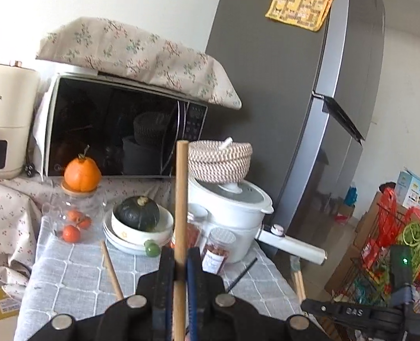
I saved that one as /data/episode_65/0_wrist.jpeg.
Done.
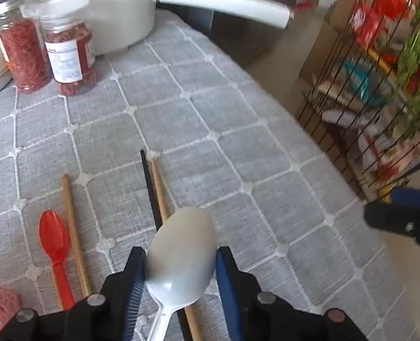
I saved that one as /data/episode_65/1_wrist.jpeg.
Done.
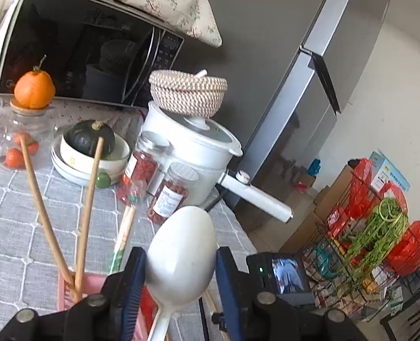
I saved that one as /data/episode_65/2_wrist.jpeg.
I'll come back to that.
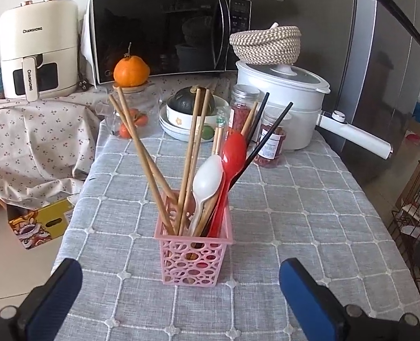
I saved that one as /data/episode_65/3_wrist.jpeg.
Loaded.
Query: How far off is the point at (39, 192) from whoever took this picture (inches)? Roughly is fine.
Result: 22
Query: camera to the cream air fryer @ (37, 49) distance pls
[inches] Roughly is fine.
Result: 17
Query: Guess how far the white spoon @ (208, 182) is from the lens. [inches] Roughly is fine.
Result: 10
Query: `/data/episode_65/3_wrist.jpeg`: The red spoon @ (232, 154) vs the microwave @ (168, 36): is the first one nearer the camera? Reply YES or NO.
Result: YES
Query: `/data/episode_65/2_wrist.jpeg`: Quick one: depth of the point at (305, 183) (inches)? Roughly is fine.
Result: 102
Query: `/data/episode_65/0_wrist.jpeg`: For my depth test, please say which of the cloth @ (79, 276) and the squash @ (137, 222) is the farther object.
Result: squash
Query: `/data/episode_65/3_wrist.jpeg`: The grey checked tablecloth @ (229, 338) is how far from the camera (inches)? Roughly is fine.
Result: 9
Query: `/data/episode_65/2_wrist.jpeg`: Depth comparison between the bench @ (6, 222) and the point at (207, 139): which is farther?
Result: point at (207, 139)
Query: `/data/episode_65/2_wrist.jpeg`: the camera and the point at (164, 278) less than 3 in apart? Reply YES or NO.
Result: NO
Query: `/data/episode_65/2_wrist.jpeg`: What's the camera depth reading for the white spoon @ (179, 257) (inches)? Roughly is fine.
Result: 4
